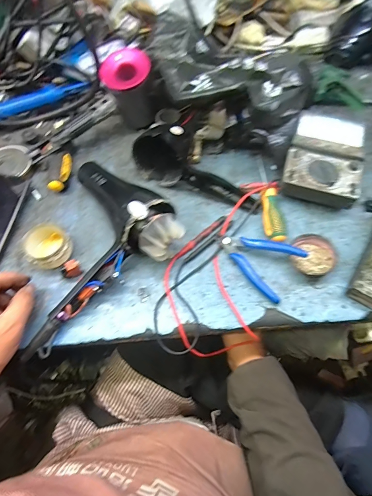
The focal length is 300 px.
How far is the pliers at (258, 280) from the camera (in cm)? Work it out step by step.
Opposite edges: (221, 241), (307, 255)
True size across the line of sight ≈ 12.5 cm
Size in pixels = √((307 - 221)² + (255 - 241)²) = 87 px
Distance = focal length × true size / size in pixels = 300 × 12.5 / 87 = 43.1 cm
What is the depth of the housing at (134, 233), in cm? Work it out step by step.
Opposite edges: (88, 162), (27, 360)
True size across the line of sight ≈ 28.2 cm
Size in pixels = √((88 - 27)² + (360 - 162)²) = 207 px
Distance = focal length × true size / size in pixels = 300 × 28.2 / 207 = 40.9 cm
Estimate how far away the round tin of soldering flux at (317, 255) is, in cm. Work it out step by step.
Opposite edges: (290, 257), (337, 257)
True size across the line of sight ≈ 6.7 cm
Size in pixels = 337 - 290 = 47 px
Distance = focal length × true size / size in pixels = 300 × 6.7 / 47 = 42.8 cm
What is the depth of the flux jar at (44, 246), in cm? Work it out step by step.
Opposite edges: (21, 246), (73, 246)
True size across the line of sight ≈ 7.3 cm
Size in pixels = 73 - 21 = 52 px
Distance = focal length × true size / size in pixels = 300 × 7.3 / 52 = 42.1 cm
